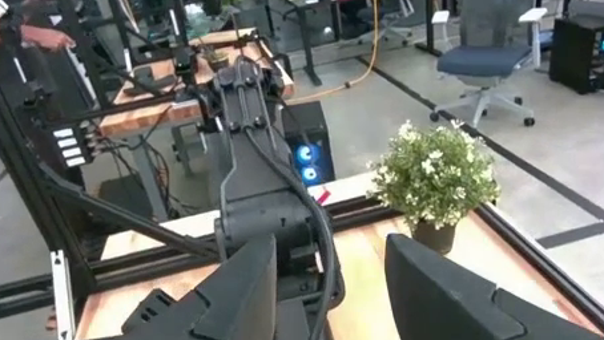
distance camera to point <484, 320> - 6.5 centimeters
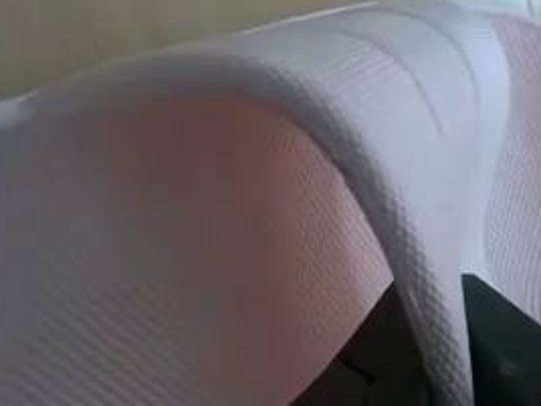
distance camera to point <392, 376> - 6.9 centimeters
